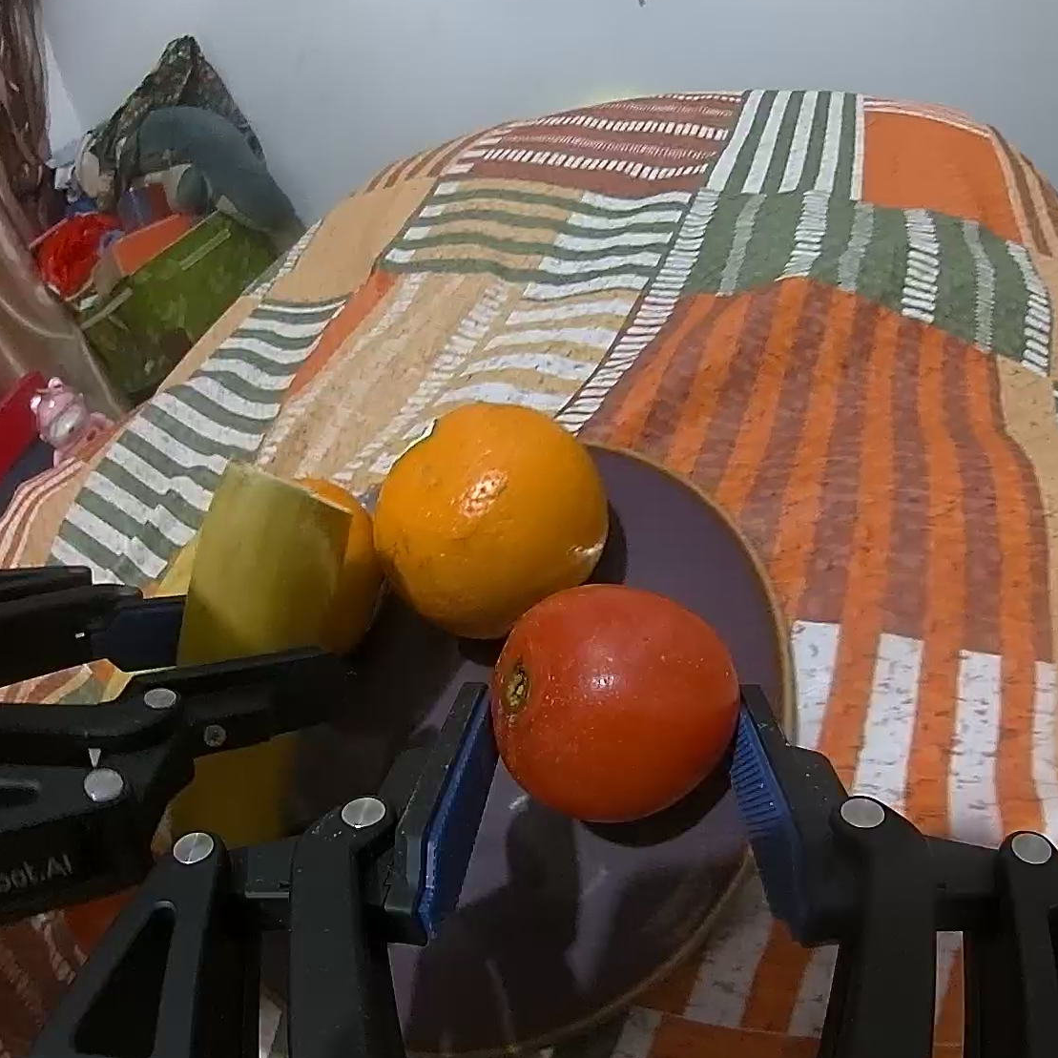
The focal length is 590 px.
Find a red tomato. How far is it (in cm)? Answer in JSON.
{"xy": [615, 694], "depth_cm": 9.1}
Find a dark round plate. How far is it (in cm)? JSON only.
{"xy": [568, 918], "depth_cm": 11.2}
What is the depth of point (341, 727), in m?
0.166
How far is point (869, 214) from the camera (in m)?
0.281
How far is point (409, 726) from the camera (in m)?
0.161
